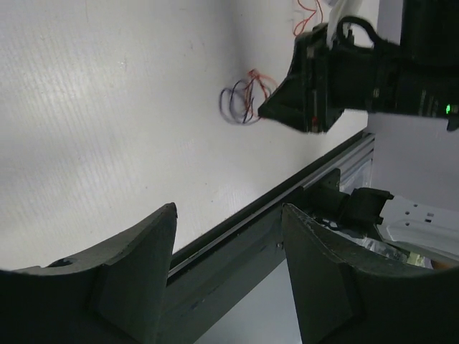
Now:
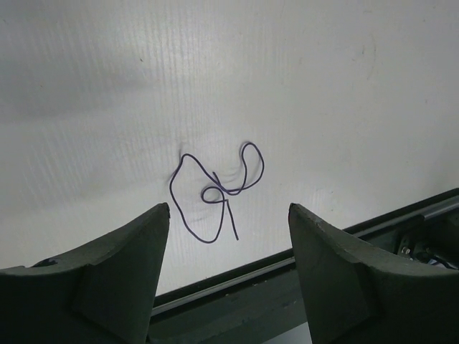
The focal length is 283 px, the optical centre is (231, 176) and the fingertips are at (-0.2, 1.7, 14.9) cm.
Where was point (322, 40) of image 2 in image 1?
[144, 39]
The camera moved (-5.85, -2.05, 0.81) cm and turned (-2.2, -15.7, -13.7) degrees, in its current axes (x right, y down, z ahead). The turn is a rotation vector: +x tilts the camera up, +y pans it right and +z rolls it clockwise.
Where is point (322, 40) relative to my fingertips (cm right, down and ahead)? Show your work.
Match in image 1: (144, 39)
Lens distortion: small
With the camera's turn undone = (144, 39) rotated by (2.2, 15.7, 13.7) degrees = (258, 22)
Disparity in x = 258 - 322 = -64 px
Pixels from centre = 258 - 231 = 27 px
Depth = (focal length · move right - pixels from centre · move ahead) / disparity = (283 · (-5.85) - 27 · 0.81) / (-64) = (-1655.55 - 21.87) / (-64) = -1677.42 / (-64) = 26.2 cm
Right of the camera ≈ 8.5 cm
Down from the camera ≈ -12.8 cm
Offset = (right, down, depth) - fingertips = (8.5, -12.8, 26.2) - (-0.2, 1.7, 14.9) = (8.7, -14.5, 11.3) cm
Between the fingers? no
